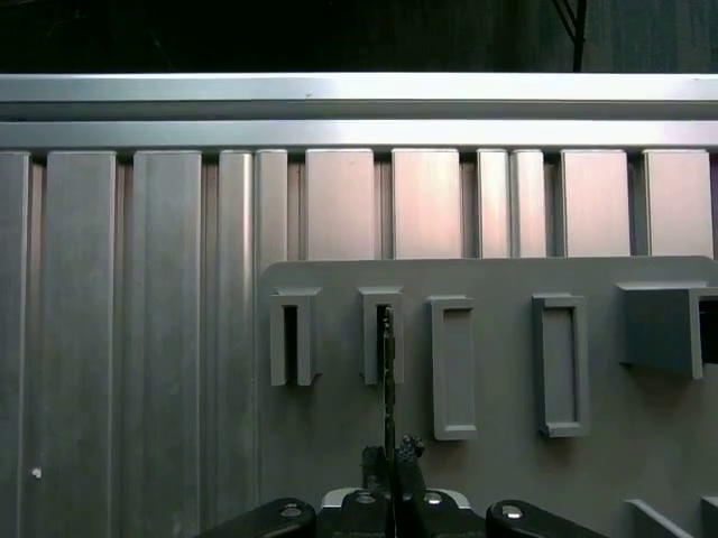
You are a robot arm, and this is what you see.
Q1. From this vantage point, how far off is the flat grey plastic holder plate seen at (338, 447) in cm? Just the number. Don't guess: give "none" if it isn't shown.
A1. 19.3

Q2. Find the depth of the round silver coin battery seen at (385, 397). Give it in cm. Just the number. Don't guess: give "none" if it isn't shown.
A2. none

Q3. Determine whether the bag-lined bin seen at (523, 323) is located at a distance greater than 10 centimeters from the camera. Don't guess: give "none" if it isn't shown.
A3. none

Q4. Point to a raised grey rectangular slot holder, then give the depth in cm. Don't guess: give "none" if it isn't shown.
A4. (381, 335), 18.2 centimeters

